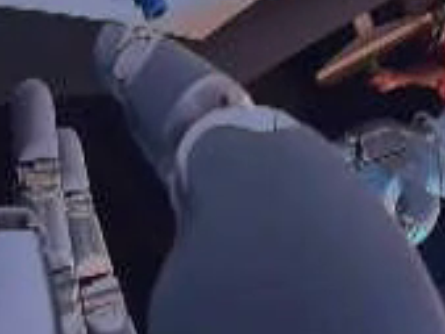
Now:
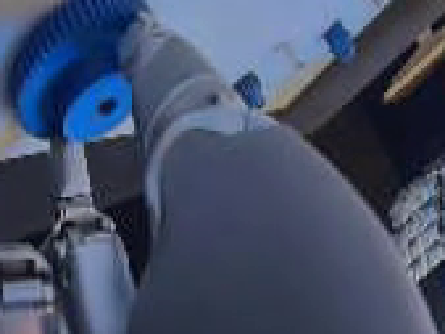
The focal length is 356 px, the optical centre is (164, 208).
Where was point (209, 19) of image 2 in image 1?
out of view
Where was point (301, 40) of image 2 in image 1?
out of view
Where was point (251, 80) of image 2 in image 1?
out of view
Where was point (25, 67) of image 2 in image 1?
out of view
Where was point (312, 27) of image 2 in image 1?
out of view
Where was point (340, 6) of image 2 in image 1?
out of view
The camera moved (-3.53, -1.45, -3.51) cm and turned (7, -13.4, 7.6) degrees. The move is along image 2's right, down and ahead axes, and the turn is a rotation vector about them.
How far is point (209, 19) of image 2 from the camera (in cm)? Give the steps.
Match in image 1: out of view, so can't triangulate
Depth by eye ≈ 16.3 cm
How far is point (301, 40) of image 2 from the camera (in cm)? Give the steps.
Match in image 1: out of view, so can't triangulate
Depth by eye ≈ 25.2 cm
